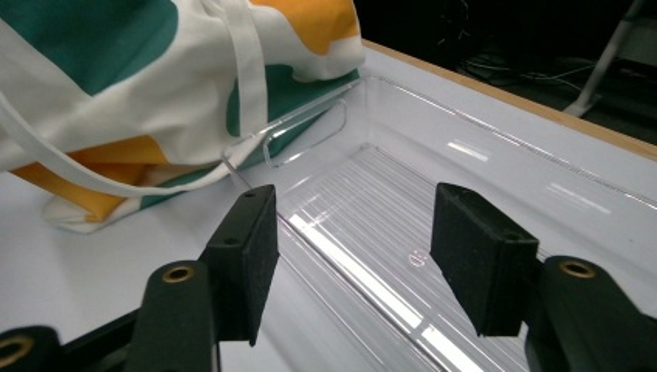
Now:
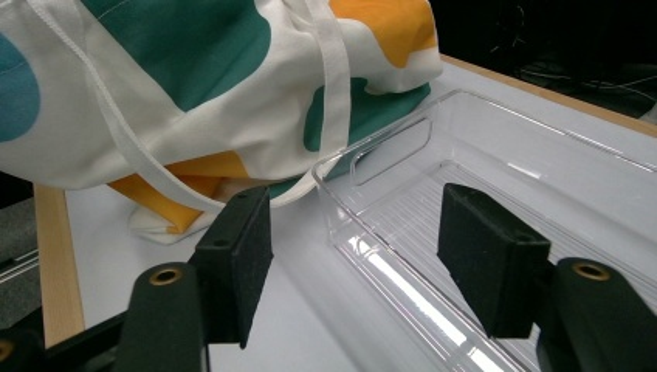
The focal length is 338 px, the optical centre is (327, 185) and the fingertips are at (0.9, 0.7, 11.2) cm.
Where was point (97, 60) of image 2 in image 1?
out of view
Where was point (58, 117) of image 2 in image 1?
out of view
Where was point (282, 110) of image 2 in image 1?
[198, 95]
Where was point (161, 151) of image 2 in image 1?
[66, 136]
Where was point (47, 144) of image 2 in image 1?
out of view
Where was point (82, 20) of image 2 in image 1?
out of view
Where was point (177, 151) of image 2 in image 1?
[84, 136]
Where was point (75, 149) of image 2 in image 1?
out of view
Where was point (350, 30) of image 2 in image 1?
[263, 16]
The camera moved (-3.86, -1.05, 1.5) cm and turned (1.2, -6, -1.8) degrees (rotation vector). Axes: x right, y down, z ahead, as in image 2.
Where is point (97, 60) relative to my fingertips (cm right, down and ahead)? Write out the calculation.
In image 1: out of view, so can't triangulate
Depth ≈ 20.1 cm
Right of the camera ≈ -13.9 cm
Down from the camera ≈ -7.5 cm
Offset = (right, down, depth) - fingertips = (-13.9, -7.5, 20.1) - (0.9, 0.7, 11.2) = (-14.8, -8.2, 8.9) cm
Between the fingers? no
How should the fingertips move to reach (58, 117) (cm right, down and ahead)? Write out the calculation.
In image 1: out of view, so can't triangulate
Depth ≈ 19.8 cm
Right of the camera ≈ -16.0 cm
Down from the camera ≈ -4.1 cm
Offset = (right, down, depth) - fingertips = (-16.0, -4.1, 19.8) - (0.9, 0.7, 11.2) = (-16.9, -4.8, 8.6) cm
Between the fingers? no
